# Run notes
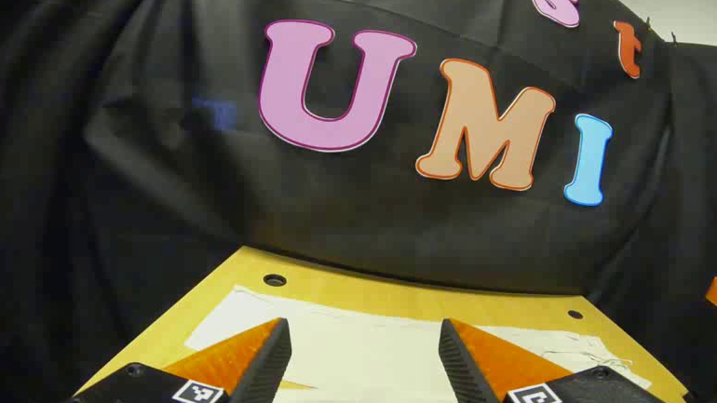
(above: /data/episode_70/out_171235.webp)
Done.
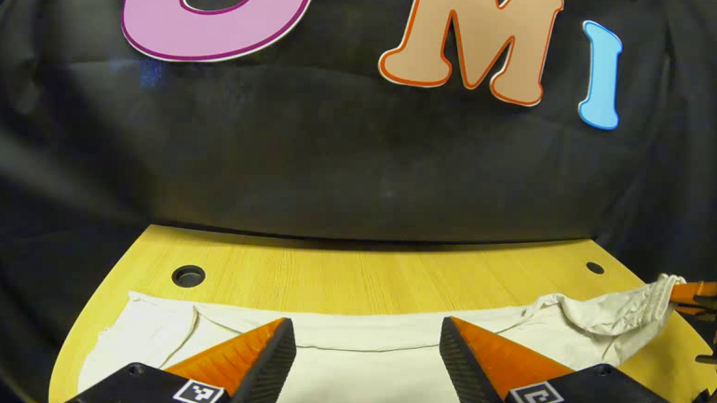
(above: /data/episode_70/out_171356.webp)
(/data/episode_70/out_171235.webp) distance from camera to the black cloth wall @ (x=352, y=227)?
approximately 62.2 cm
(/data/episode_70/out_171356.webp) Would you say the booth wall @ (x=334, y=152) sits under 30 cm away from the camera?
nope
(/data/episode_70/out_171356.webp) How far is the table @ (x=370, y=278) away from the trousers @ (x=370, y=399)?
approximately 23.9 cm
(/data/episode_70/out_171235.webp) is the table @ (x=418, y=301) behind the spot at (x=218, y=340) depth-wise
yep
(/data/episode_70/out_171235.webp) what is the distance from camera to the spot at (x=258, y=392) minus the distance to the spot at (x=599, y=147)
approximately -43.9 cm
